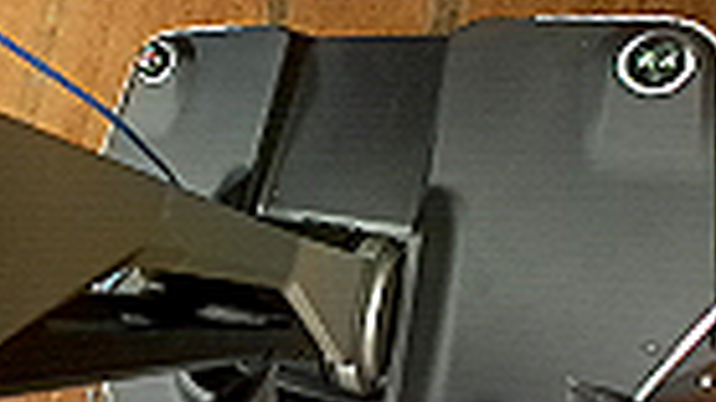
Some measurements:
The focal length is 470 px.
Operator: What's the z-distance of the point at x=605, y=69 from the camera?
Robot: 15.4 in
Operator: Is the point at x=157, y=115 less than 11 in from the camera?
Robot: no
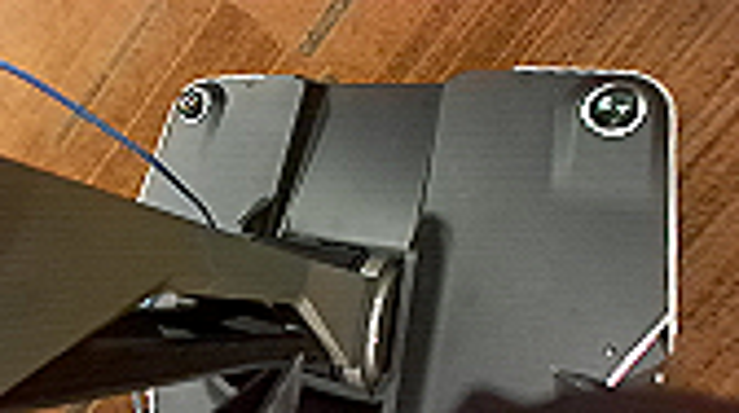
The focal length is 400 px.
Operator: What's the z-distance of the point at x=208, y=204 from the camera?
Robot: 20.8 in
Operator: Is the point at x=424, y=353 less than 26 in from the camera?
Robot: yes
